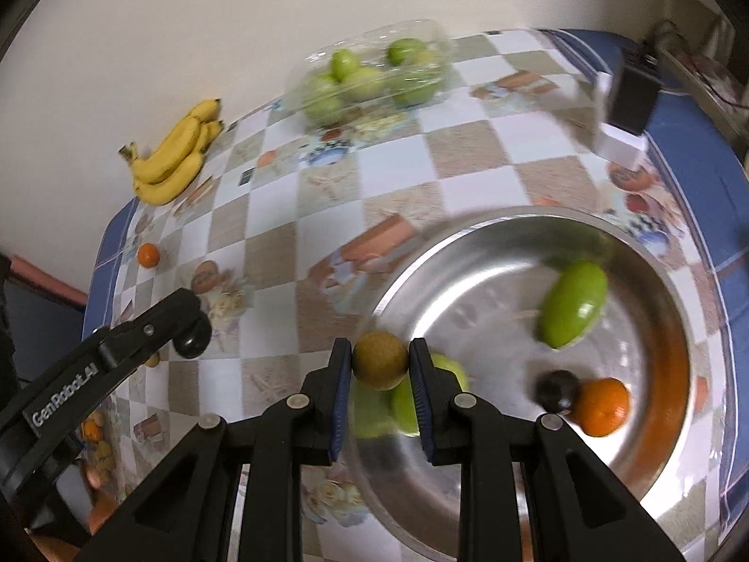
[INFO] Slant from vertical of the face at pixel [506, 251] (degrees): 37°
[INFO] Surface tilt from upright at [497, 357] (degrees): 89°
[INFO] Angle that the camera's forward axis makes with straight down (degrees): 26°
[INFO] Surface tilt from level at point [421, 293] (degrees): 54°
